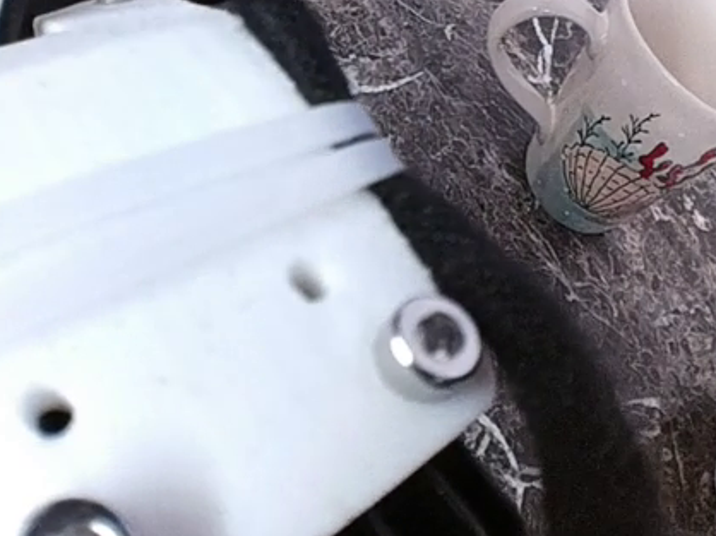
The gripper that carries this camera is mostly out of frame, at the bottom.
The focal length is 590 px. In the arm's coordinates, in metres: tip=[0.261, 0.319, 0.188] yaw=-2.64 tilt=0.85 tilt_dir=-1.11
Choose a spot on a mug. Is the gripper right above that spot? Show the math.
Mug: at (632, 95)
Where the gripper would land: (265, 484)
Error right in the image ≈ 0.147 m
Error up in the image ≈ 0.139 m
Image right, in the arm's axes = (cos(yaw), sin(yaw)) = (cos(-2.64), sin(-2.64)) = (-0.877, -0.481)
Image up, in the arm's axes = (-sin(yaw), cos(yaw)) = (0.481, -0.877)
Move = error right · image right + error up · image up = 0.147 · (-0.877, -0.481) + 0.139 · (0.481, -0.877) = (-0.062, -0.193) m
Target = tip + move = (0.261, 0.319) + (-0.062, -0.193) = (0.199, 0.126) m
Distance to move = √((-0.062)² + (-0.193)²) = 0.203 m
Lined up (within 0.02 m)? 0.203 ≥ 0.02, so no
